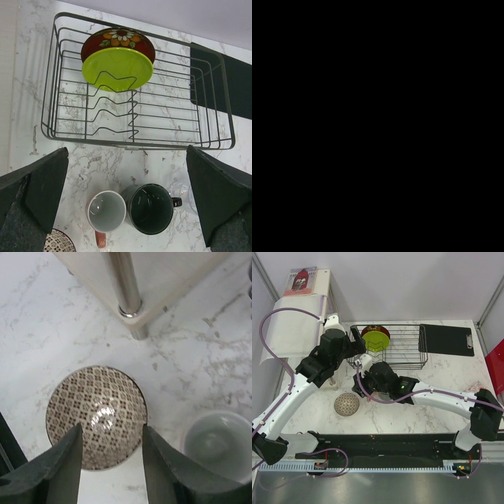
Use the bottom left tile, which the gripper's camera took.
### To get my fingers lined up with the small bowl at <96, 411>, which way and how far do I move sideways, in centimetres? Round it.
2 centimeters to the left

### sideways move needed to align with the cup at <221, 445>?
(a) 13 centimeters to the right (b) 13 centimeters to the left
(a) 13 centimeters to the right

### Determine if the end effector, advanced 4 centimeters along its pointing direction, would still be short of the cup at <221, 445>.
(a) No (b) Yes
(b) Yes

